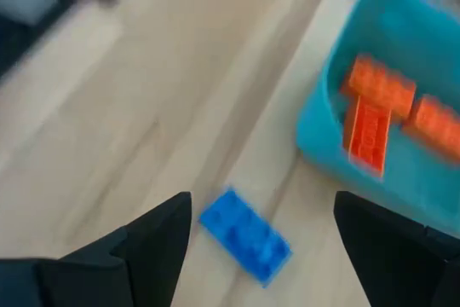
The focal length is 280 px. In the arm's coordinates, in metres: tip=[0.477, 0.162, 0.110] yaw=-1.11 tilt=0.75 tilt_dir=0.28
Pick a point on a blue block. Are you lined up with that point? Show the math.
Blue block: at (244, 236)
Going straight down, the gripper lands at: (232, 225)
Error right in the image ≈ 0.008 m
Error up in the image ≈ -0.006 m
Image right, in the arm's axes = (cos(yaw), sin(yaw)) = (cos(-1.11), sin(-1.11)) = (0.445, -0.896)
Image up, in the arm's axes = (-sin(yaw), cos(yaw)) = (0.896, 0.445)
Move = error right * image right + error up * image up = 0.008 * (0.445, -0.896) + (-0.006) * (0.896, 0.445) = (-0.002, -0.010) m
Target = tip + move = (0.477, 0.162) + (-0.002, -0.010) = (0.475, 0.152) m
Distance to move = sqrt((-0.002)^2 + (-0.010)^2) = 0.010 m
Lined up (within 0.02 m)? 0.010 < 0.02, so yes
